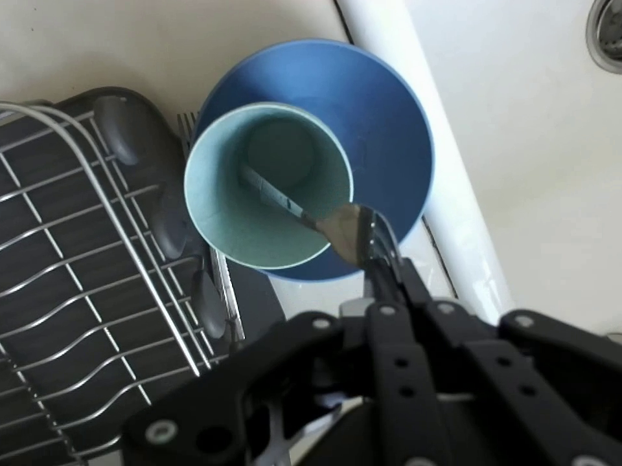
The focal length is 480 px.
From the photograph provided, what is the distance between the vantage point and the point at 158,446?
8.1 cm

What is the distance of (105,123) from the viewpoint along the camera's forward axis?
24.9 centimetres

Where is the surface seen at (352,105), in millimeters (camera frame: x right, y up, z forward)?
(31, 98, 365)

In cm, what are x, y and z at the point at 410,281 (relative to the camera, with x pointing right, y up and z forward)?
(3.1, -1.5, 14.7)

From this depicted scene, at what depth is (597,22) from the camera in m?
0.542

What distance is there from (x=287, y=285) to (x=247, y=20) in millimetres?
218

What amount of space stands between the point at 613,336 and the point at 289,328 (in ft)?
1.407

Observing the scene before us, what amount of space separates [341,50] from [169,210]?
0.492 ft

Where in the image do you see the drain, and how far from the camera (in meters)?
[606,45], 0.552 meters

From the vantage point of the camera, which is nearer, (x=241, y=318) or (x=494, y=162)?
(x=241, y=318)

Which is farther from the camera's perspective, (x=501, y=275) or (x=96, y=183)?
(x=501, y=275)

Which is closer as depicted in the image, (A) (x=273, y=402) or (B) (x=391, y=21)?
(A) (x=273, y=402)

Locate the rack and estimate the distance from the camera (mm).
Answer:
(110,211), 282 mm

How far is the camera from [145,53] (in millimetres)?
364

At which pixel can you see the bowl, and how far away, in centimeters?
(395, 129), 34.8 centimeters

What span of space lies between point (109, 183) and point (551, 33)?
0.498 meters

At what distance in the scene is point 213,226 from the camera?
280 millimetres

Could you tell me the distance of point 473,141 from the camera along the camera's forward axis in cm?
57.1

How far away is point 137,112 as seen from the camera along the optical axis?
340 mm

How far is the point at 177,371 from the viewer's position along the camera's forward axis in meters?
0.403
